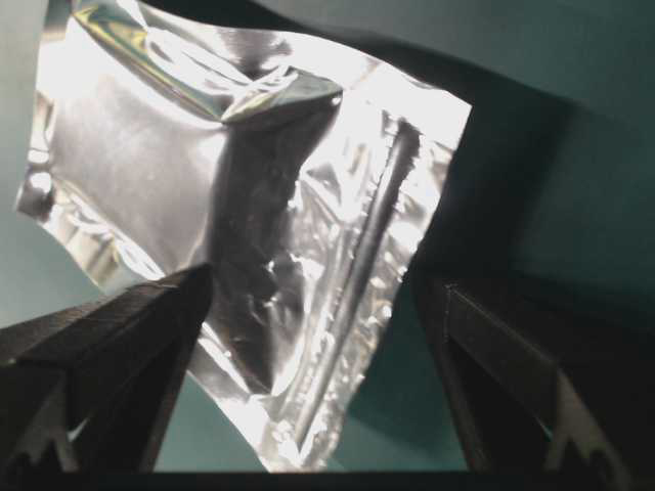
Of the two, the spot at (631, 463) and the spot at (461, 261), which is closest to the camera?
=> The spot at (631, 463)
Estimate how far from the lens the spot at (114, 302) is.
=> 122 millimeters
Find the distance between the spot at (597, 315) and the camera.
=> 133 millimeters
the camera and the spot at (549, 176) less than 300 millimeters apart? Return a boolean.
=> True
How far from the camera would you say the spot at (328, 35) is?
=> 166 millimeters
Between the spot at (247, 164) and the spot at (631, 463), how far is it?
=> 125 millimeters
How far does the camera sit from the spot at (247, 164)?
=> 178 millimeters
